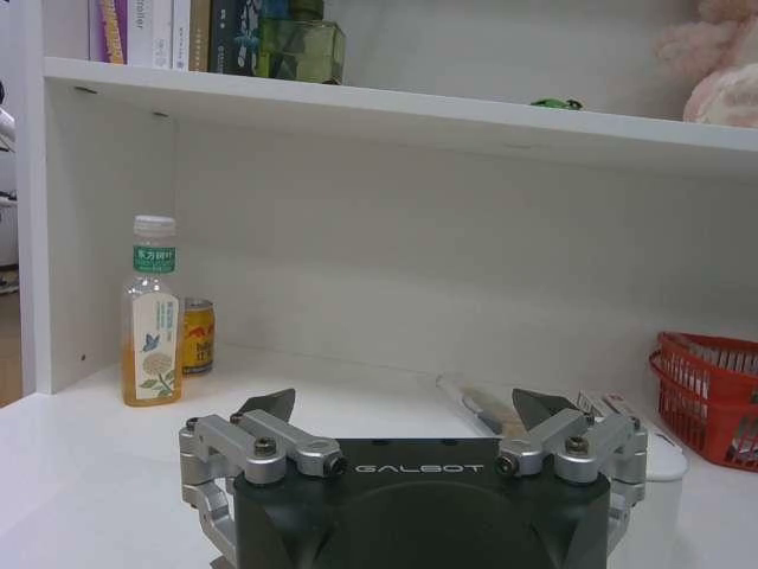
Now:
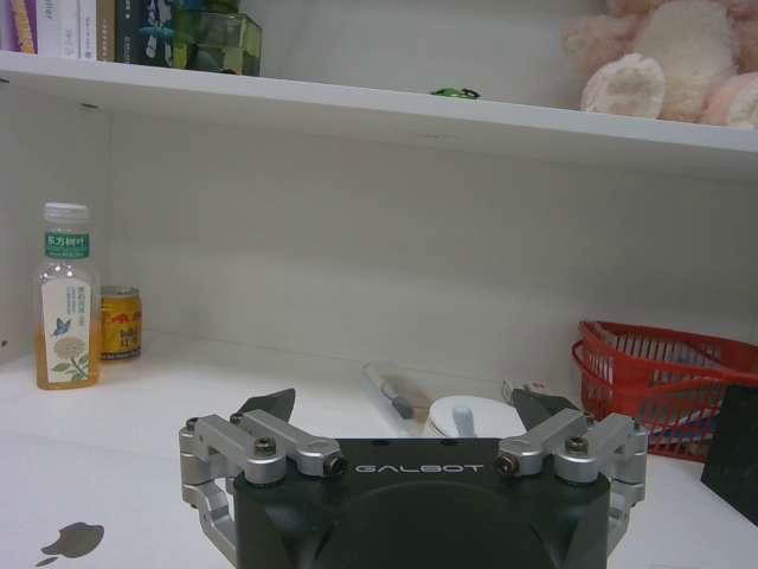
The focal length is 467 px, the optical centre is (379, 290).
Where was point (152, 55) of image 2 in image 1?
[242, 64]
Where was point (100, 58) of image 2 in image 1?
[192, 68]
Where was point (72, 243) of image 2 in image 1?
[162, 257]
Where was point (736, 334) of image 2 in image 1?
out of view
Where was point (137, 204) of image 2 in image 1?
[202, 213]
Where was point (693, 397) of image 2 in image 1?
out of view
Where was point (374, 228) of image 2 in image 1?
[446, 237]
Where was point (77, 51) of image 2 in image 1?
[169, 61]
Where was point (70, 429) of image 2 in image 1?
[171, 450]
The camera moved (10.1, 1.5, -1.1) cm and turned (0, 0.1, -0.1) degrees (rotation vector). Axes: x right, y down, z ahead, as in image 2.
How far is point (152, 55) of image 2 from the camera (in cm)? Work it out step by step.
Same point in image 1: (242, 64)
Lens distortion: small
With the camera's turn undone = (242, 64) rotated by (0, -0.1, 0.1) degrees = (242, 64)
Disparity in x = 242 − 152 = 90 px
Pixels from centre = 242 − 379 = -137 px
Depth = (focal length × move right − pixels from centre × move ahead) / disparity = (467 × 10.1 − (-137) × (-1.1)) / 90 = (4716.7 − 150.7) / 90 = 4566 / 90 = 50.7 cm
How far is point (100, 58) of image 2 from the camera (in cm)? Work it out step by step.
Same point in image 1: (192, 68)
Lens distortion: small
With the camera's turn undone = (192, 68) rotated by (0, -0.1, 0.1) degrees = (191, 68)
Disparity in x = 191 − 100 = 91 px
Pixels from centre = 191 − 379 = -188 px
Depth = (focal length × move right − pixels from centre × move ahead) / disparity = (467 × 10.1 − (-188) × (-1.1)) / 91 = (4716.7 − 206.8) / 91 = 4509.9 / 91 = 49.6 cm
